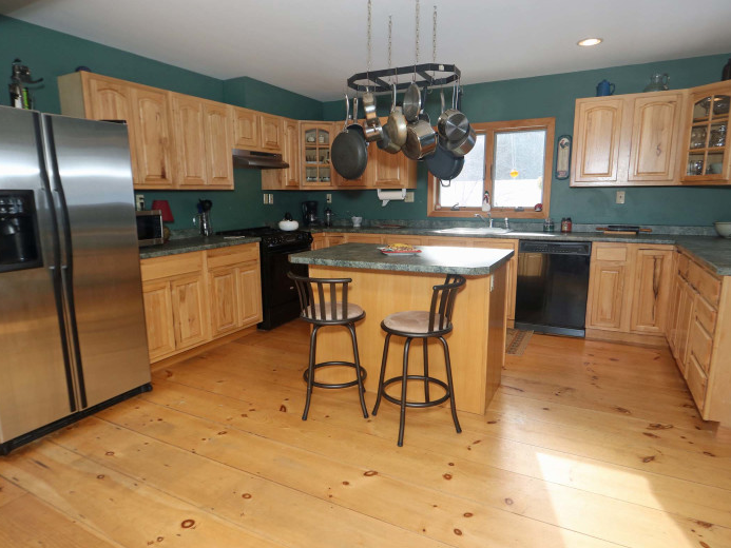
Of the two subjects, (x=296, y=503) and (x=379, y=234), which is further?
(x=379, y=234)

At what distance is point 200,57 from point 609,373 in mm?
4347

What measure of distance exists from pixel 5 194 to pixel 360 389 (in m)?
2.13

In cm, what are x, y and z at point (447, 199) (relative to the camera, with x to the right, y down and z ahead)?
(99, -89, 519)

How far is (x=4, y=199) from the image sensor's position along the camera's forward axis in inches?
87.5

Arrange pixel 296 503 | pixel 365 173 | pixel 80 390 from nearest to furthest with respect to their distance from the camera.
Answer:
pixel 296 503, pixel 80 390, pixel 365 173

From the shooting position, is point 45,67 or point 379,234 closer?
point 45,67

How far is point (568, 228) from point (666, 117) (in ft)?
4.12

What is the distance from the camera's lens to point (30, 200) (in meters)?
2.31

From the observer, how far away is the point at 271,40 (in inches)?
138

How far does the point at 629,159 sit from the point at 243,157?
12.0 feet

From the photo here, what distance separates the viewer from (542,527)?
1730mm

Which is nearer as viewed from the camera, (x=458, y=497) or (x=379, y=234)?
(x=458, y=497)

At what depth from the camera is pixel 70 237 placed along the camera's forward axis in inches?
97.9

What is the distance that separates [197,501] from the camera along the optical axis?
1.94 meters

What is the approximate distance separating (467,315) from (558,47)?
260cm

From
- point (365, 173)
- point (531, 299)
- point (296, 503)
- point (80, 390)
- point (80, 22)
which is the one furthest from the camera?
point (365, 173)

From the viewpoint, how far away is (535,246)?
406 centimetres

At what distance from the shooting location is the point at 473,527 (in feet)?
5.70

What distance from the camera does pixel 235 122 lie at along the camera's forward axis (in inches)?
167

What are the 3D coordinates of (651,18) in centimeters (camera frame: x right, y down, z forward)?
(201, -179, 299)

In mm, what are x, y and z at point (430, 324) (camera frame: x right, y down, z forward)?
(347, 264, 2274)

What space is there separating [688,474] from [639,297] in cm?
210
